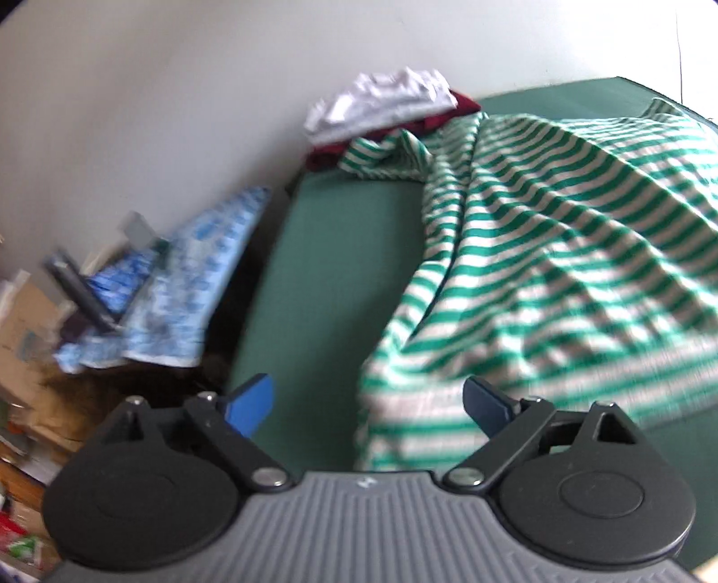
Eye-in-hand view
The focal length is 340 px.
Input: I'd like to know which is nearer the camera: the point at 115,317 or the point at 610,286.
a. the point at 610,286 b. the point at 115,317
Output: a
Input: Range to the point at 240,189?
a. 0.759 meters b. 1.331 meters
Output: a
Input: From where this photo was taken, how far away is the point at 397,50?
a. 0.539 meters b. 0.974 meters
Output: a
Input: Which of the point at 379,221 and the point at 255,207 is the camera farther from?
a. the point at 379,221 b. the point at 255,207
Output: b
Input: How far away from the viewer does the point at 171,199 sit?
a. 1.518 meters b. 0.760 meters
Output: b
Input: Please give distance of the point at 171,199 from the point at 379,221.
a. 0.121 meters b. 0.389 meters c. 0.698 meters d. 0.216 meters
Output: c
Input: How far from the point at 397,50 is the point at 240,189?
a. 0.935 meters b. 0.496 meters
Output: b
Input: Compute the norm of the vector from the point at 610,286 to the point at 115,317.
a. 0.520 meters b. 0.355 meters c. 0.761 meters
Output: c
